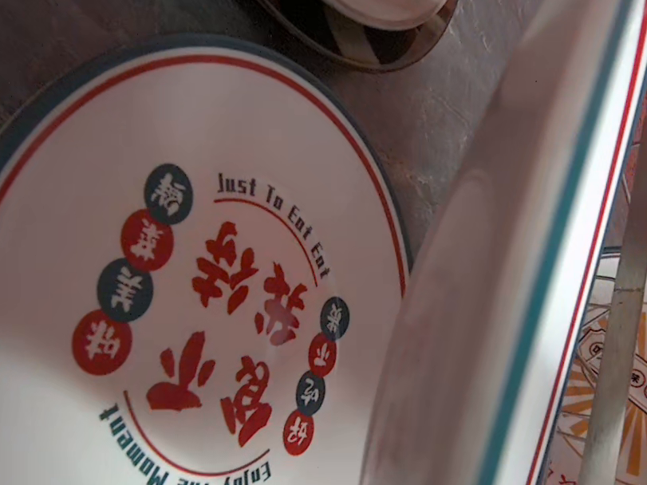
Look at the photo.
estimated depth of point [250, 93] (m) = 0.196
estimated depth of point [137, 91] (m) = 0.165
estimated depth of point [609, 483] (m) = 0.209
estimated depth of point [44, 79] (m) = 0.162
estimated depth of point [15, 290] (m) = 0.139
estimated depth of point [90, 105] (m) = 0.154
